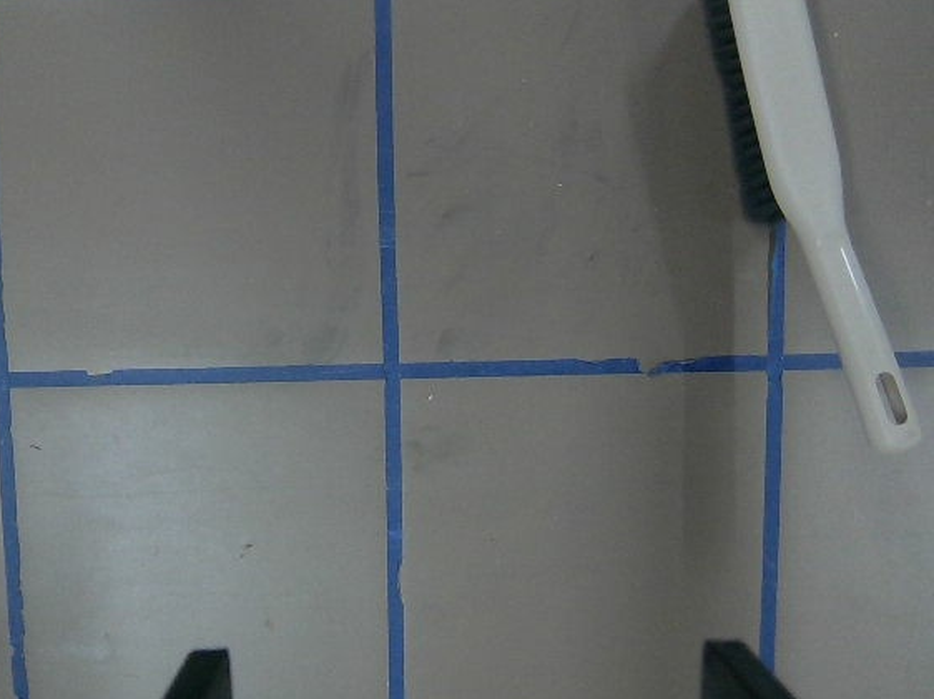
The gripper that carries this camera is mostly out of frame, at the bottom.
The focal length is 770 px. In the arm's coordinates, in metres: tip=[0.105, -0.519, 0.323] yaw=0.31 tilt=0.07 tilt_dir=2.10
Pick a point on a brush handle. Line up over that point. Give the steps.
Brush handle: at (870, 362)
Where the gripper would land: (434, 461)
Gap right in the picture ≈ 0.225 m
Gap up in the picture ≈ 0.060 m
Picture right, in the arm's axes = (cos(yaw), sin(yaw)) = (cos(0.31), sin(0.31)) = (0.952, 0.305)
Picture up, in the arm's axes = (-sin(yaw), cos(yaw)) = (-0.305, 0.952)
Move = gap right × picture right + gap up × picture up = 0.225 × (0.952, 0.305) + 0.060 × (-0.305, 0.952) = (0.196, 0.126) m
New position = tip + move = (0.105, -0.519) + (0.196, 0.126) = (0.301, -0.393) m
Length of the move = √(0.196² + 0.126²) = 0.233 m
Lined up before moving (within 0.02 m)? 0.233 ≥ 0.02, so no
